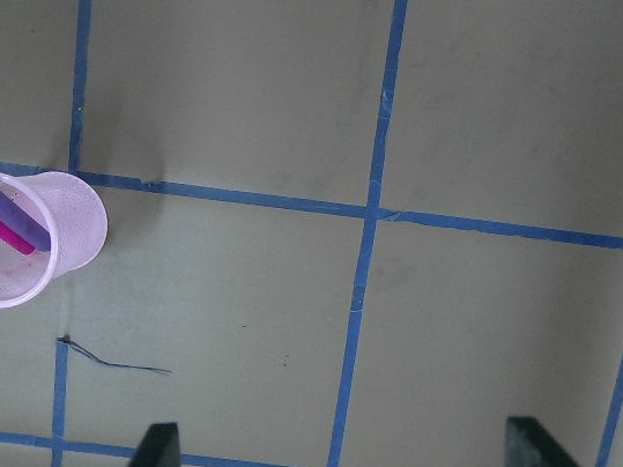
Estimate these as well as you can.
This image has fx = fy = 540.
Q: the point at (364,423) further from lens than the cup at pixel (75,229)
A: yep
